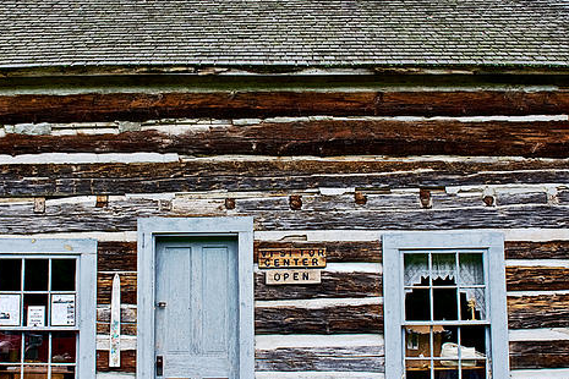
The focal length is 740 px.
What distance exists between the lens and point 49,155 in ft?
25.1

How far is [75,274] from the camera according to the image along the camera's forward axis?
7.51 m

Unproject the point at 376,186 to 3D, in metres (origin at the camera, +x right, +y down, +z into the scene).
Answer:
(0.94, -0.03, 7.65)

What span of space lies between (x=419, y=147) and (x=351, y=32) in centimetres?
169

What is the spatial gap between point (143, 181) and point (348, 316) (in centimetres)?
249

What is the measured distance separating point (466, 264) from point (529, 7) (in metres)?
3.63

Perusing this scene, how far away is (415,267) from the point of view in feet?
25.0

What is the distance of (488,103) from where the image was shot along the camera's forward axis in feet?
25.7

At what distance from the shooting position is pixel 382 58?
770cm

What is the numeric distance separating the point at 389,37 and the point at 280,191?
2.23 metres

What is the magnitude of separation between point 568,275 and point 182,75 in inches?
175

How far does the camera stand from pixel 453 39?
8.22 meters

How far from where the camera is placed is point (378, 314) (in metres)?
7.45

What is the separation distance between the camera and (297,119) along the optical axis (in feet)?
25.4

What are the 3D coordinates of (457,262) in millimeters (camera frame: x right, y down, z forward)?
(1765, 744, 7634)

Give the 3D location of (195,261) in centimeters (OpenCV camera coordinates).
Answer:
(-92, 73, 759)

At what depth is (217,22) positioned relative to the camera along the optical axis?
28.8 feet

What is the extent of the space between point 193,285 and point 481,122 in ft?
11.3
